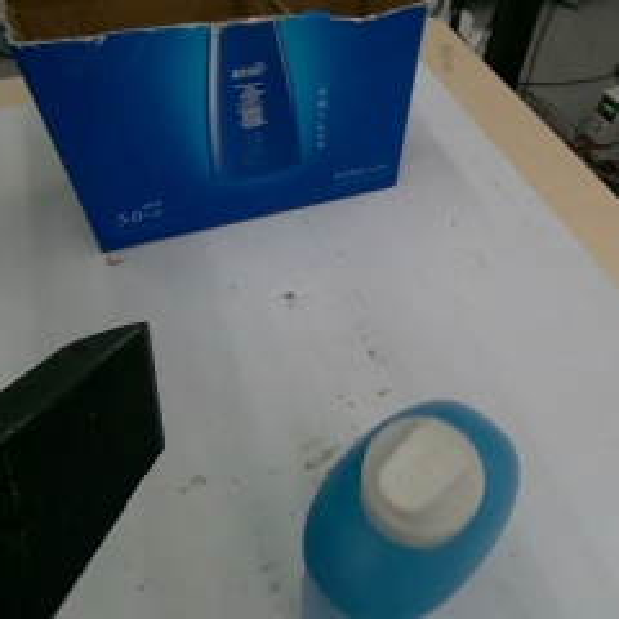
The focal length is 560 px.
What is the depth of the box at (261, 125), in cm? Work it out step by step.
Real span: about 24.5 cm
Edge pixels: (47, 125), (406, 125)
Span in the image = 406 - 47 = 359 px
Depth = focal length * real span / span in the image = 560 * 24.5 / 359 = 38.2 cm
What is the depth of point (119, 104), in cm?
33.9
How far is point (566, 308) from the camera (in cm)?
43.0
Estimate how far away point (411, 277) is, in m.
0.434
